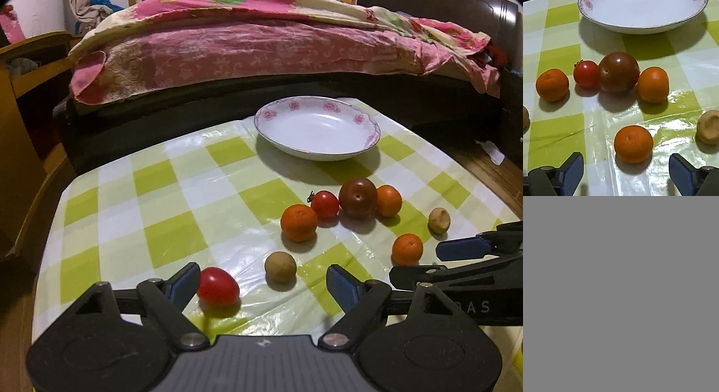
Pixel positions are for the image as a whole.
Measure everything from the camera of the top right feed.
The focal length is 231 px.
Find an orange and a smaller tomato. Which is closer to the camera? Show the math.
Orange: at (633, 144), depth ≈ 17.4 cm
Smaller tomato: at (586, 73), depth ≈ 23.0 cm
Compare the depths: 17.4 < 23.0
Answer: orange
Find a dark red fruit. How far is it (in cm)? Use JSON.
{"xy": [619, 71], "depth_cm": 20.7}
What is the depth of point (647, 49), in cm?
27.3
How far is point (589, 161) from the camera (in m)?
0.19
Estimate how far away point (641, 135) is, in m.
0.18
